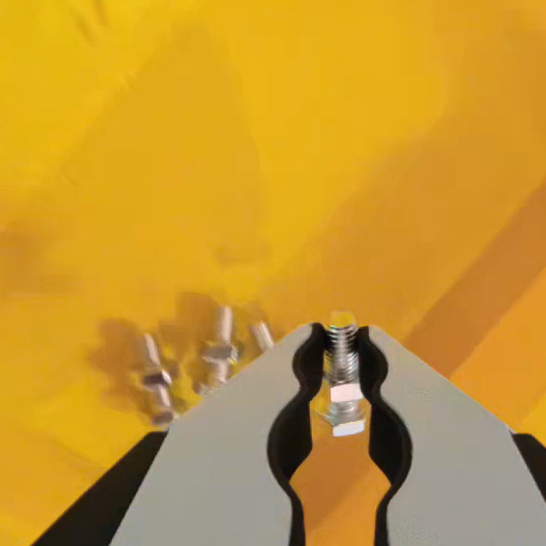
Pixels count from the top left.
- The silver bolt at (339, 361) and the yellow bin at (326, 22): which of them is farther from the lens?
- the yellow bin
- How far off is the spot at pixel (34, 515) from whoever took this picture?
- 187 mm from the camera.
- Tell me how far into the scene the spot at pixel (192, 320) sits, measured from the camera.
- It's roughly 230 mm from the lens.
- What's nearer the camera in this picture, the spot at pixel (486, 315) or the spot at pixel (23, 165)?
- Looks like the spot at pixel (23, 165).
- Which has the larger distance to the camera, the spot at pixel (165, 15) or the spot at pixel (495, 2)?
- The farther one is the spot at pixel (495, 2).
